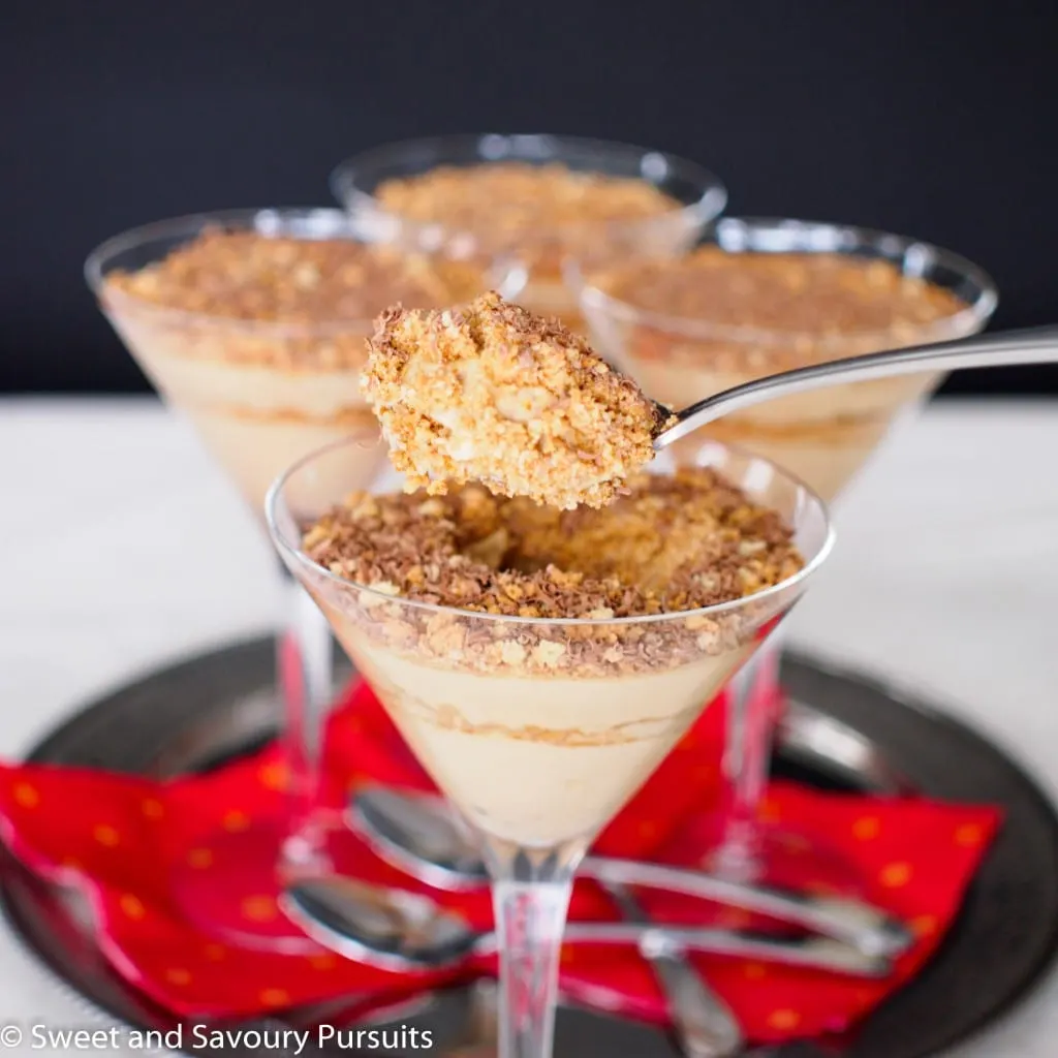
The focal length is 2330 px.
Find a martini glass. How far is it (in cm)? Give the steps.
Position in the image: (255, 442)
Opposite edges: (239, 210), (276, 944)
Size in the image = sqrt((276 - 239)^2 + (944 - 210)^2) = 735 px
True size: about 16.8 cm
Distance from the camera = focal length * true size / size in the image = 2330 * 16.8 / 735 = 53.3 cm
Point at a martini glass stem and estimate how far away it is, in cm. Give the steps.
Position in the image: (304, 716)
Opposite edges: (284, 570), (306, 867)
Size in the image = sqrt((306 - 284)^2 + (867 - 570)^2) = 298 px
True size: about 7.2 cm
Distance from the camera = focal length * true size / size in the image = 2330 * 7.2 / 298 = 56.3 cm
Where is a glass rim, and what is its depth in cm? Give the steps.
Position in the image: (480, 615)
Opposite edges: (273, 538), (814, 568)
Size in the image = sqrt((814 - 273)^2 + (568 - 538)^2) = 542 px
True size: about 9.7 cm
Distance from the camera = focal length * true size / size in the image = 2330 * 9.7 / 542 = 41.7 cm
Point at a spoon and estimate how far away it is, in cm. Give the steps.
Position in the image: (453, 938)
Opposite edges: (279, 905), (889, 964)
Size in the image = sqrt((889 - 279)^2 + (964 - 905)^2) = 613 px
True size: about 13.3 cm
Distance from the camera = focal length * true size / size in the image = 2330 * 13.3 / 613 = 50.6 cm
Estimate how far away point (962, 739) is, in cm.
57.5
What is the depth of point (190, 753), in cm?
57.2
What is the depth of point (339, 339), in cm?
51.5
